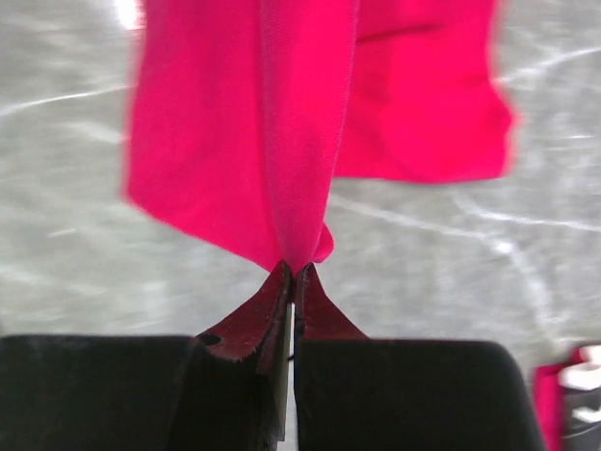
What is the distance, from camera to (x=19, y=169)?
0.267 metres

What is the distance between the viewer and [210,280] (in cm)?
31.2

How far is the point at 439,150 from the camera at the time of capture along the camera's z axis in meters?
0.283

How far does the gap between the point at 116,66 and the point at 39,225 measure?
0.132m

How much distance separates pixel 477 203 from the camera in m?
0.311

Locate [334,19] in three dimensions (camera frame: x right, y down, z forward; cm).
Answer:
(1.4, -8.2, 15.0)

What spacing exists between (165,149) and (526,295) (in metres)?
0.339

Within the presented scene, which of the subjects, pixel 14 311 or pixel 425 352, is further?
pixel 14 311

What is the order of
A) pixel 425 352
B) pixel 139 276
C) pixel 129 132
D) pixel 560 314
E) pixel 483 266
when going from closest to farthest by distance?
pixel 425 352, pixel 129 132, pixel 139 276, pixel 483 266, pixel 560 314

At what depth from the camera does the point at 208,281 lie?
12.29 inches

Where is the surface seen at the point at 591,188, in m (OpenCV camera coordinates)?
(0.251, -0.032, 0.316)

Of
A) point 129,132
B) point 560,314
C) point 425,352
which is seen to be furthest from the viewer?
point 560,314

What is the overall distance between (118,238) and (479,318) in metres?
0.323

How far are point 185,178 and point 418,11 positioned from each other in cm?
19.6

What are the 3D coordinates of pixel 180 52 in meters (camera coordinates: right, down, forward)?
(-0.077, -0.111, 0.243)

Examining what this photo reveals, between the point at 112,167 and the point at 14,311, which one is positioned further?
the point at 14,311

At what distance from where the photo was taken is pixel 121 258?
29.8cm

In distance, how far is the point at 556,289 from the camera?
350mm

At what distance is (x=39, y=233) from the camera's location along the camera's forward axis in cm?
28.5

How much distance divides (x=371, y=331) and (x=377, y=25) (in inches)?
9.84

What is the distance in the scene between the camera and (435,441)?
0.094 feet

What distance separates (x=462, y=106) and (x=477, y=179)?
0.060m

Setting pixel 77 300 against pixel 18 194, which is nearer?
pixel 18 194
